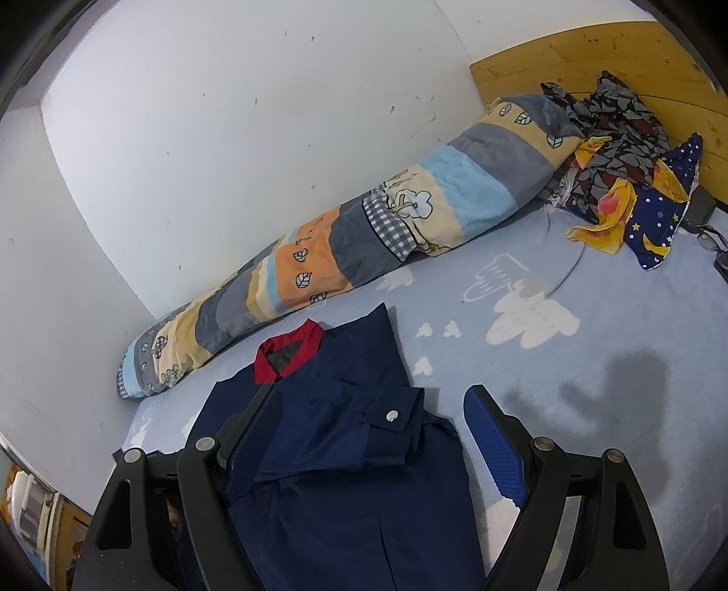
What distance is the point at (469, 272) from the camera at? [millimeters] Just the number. 476
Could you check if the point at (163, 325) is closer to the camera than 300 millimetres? no
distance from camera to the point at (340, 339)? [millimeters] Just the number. 486
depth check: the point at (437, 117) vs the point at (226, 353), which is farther point at (437, 117)
